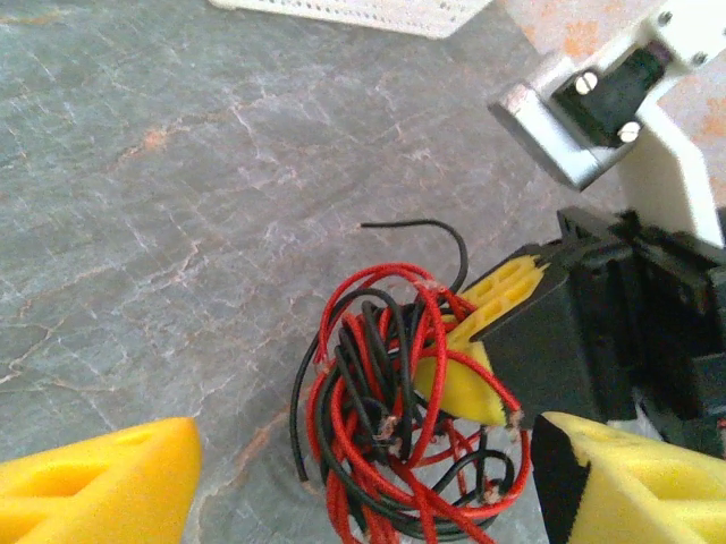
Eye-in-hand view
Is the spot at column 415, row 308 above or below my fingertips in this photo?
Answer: above
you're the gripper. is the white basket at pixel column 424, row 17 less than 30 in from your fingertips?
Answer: yes
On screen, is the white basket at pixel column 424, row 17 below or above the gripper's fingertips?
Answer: above
